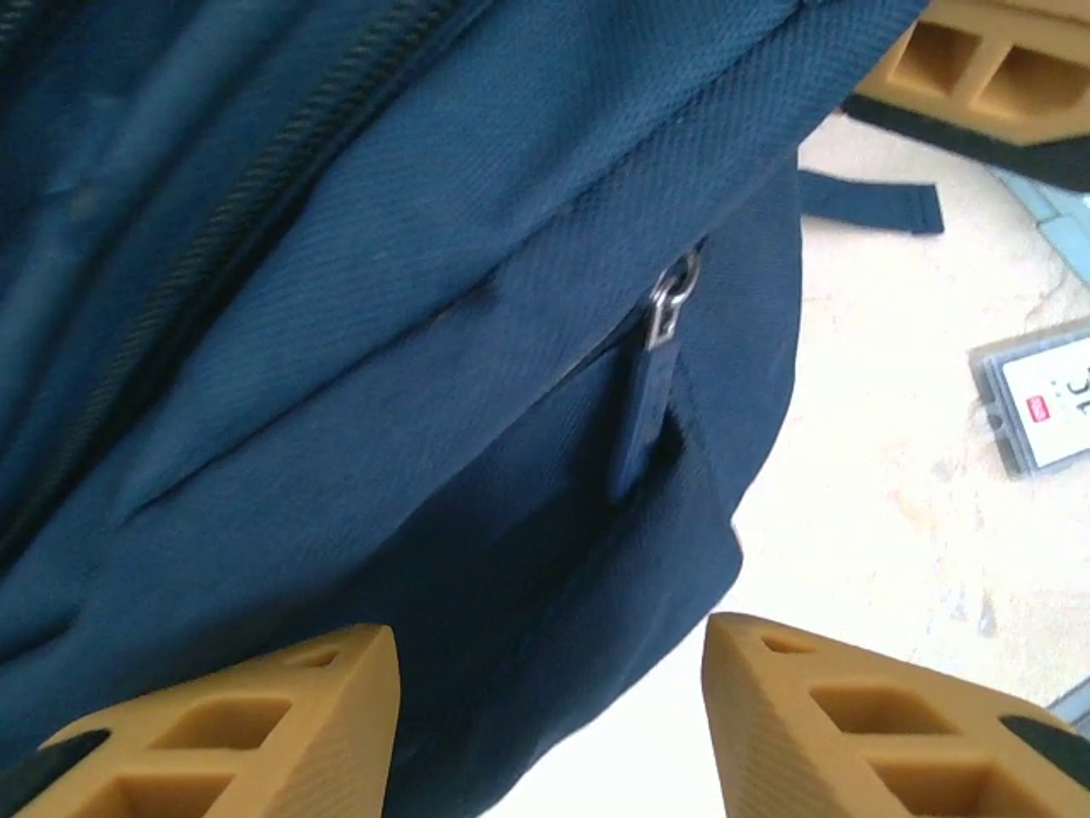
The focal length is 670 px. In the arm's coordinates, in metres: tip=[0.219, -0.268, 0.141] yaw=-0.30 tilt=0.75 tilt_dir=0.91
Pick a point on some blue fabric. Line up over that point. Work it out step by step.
Blue fabric: pixel (341, 341)
Spot straight below the gripper: (426, 607)
Gap right in the picture: about -0.032 m
Gap up in the picture: about 0.034 m
Picture right, in the arm's axes = (cos(yaw), sin(yaw)) = (cos(-0.30), sin(-0.30)) = (0.955, -0.296)
Picture up, in the arm's axes = (-sin(yaw), cos(yaw)) = (0.296, 0.955)
Move = gap right * picture right + gap up * picture up = -0.032 * (0.955, -0.296) + 0.034 * (0.296, 0.955) = (-0.020, 0.042) m
Target = tip + move = (0.219, -0.268) + (-0.020, 0.042) = (0.199, -0.226) m
Distance to move = sqrt((-0.020)^2 + 0.042^2) = 0.047 m
Already lined up (within 0.02 m)? 0.047 >= 0.02, so no
